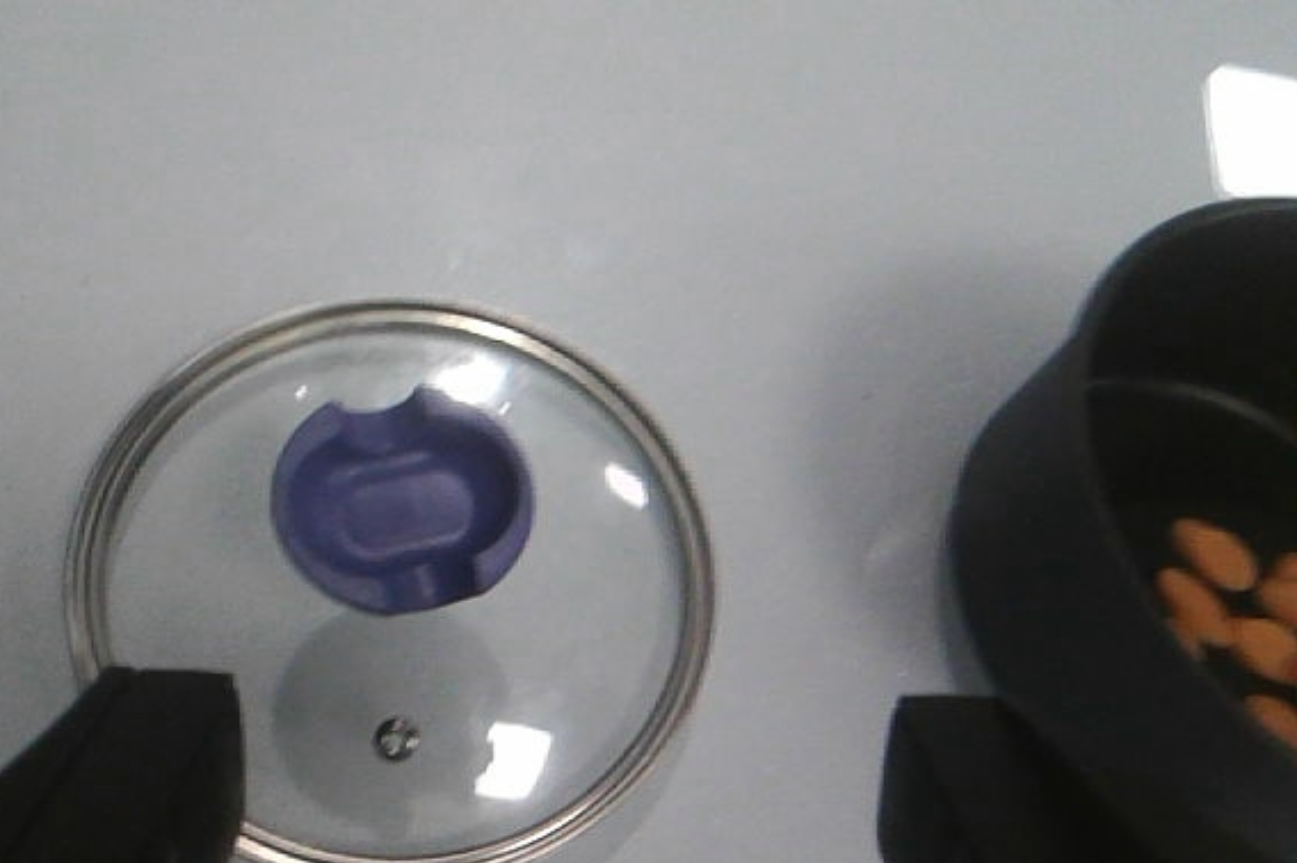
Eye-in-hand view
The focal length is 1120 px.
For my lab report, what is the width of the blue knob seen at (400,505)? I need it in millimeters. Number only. 60
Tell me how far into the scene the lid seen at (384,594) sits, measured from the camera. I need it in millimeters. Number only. 252
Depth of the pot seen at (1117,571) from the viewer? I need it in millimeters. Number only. 245
